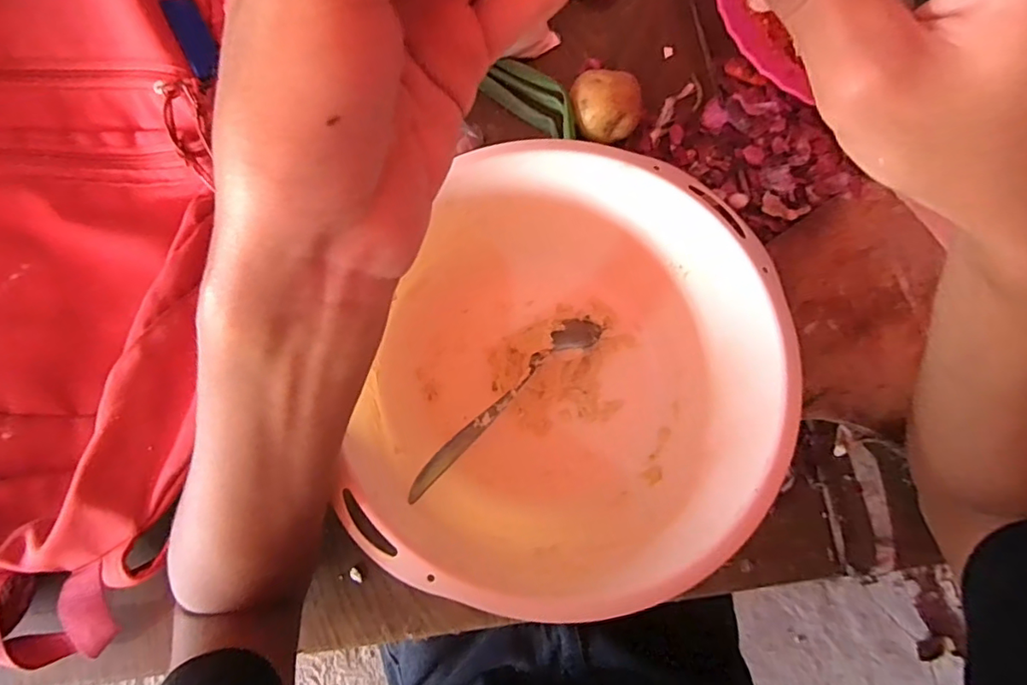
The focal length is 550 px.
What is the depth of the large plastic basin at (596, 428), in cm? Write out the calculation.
Edges: (559, 138), (559, 624)
Physical span across the line of sight ≈ 29.5 cm
Span in the image = 624 − 138 = 486 px
Depth = focal length × physical span / span in the image = 550 × 29.5 / 486 = 33.4 cm
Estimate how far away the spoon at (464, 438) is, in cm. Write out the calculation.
Edges: (408, 493), (599, 324)
Physical span across the line of sight ≈ 15.7 cm
Span in the image = √((599 − 408)² + (493 − 324)²) = 255 px
Depth = focal length × physical span / span in the image = 550 × 15.7 / 255 = 33.9 cm
